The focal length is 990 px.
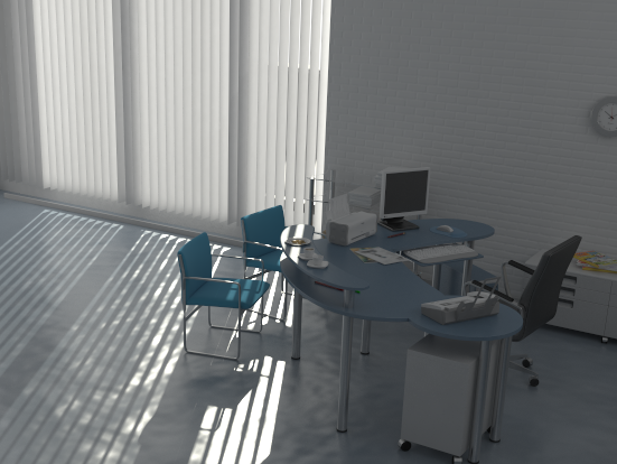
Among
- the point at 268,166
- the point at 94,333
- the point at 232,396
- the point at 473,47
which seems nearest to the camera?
the point at 232,396

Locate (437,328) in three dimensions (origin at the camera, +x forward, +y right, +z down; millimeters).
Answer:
(5171, 666, 504)

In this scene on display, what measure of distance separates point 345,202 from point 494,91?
162 cm

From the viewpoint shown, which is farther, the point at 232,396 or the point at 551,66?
the point at 551,66

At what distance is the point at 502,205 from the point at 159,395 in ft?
10.4

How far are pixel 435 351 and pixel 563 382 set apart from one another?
1531 mm

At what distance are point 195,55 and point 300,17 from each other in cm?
98

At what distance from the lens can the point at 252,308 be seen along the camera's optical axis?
295 inches

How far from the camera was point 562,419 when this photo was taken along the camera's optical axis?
591cm

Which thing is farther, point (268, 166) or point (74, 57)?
point (74, 57)

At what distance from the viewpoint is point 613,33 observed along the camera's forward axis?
707cm

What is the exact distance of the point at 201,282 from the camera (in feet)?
22.3

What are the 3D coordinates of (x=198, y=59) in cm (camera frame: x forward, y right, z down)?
(898, -99, -153)

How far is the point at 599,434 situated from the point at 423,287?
4.30 ft

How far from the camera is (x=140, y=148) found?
957 cm

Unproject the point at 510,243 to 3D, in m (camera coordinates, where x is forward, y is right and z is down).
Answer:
(7.76, 1.55, 0.10)

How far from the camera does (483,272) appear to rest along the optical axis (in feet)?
23.5

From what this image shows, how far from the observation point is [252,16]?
854 centimetres

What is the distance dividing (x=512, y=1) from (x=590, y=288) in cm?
212

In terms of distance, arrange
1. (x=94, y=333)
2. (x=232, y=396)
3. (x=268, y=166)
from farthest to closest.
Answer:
(x=268, y=166) > (x=94, y=333) > (x=232, y=396)

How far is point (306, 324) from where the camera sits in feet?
23.7

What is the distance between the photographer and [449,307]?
207 inches

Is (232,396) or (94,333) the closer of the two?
(232,396)
